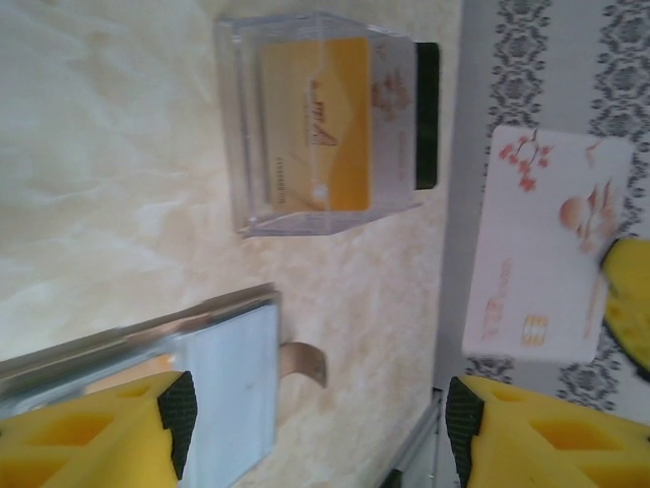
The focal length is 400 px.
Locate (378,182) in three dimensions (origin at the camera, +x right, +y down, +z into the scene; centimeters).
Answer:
(3.4, -3.6, 22.4)

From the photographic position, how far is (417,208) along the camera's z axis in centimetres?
47.1

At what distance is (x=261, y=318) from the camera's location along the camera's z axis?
22.2cm

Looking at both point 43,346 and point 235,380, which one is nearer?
point 43,346

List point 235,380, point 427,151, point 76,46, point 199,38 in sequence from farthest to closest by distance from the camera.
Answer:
point 427,151
point 235,380
point 199,38
point 76,46

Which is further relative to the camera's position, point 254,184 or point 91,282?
point 254,184

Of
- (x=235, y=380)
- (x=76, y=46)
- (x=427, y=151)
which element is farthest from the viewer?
(x=427, y=151)

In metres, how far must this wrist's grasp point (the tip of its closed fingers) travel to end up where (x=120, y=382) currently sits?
0.097

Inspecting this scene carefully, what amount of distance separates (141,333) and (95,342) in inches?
0.78

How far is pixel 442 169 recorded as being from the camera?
546 millimetres

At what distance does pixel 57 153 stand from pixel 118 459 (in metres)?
0.112

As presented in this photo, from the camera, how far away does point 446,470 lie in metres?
0.674

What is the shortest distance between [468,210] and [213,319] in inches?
20.77

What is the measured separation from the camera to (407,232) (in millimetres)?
448

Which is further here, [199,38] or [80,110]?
[199,38]

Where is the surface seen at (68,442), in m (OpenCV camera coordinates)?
(-0.045, 0.035, 0.071)

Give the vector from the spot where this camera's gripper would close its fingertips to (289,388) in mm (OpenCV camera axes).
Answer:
(-20, 62, 178)

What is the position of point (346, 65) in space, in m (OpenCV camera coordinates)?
(0.014, -0.089, 0.195)

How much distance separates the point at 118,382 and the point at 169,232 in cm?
6.4

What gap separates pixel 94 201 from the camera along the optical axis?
0.146 m

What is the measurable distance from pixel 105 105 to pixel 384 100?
0.135m

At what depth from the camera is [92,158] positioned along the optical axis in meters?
0.143

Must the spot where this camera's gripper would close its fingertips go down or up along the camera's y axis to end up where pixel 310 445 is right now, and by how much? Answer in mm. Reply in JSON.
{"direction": "down", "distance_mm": 117}

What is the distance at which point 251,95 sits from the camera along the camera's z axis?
0.687ft

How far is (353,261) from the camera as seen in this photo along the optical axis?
1.104 feet

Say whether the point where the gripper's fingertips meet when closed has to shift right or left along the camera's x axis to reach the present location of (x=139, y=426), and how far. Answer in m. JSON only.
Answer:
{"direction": "left", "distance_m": 0.031}
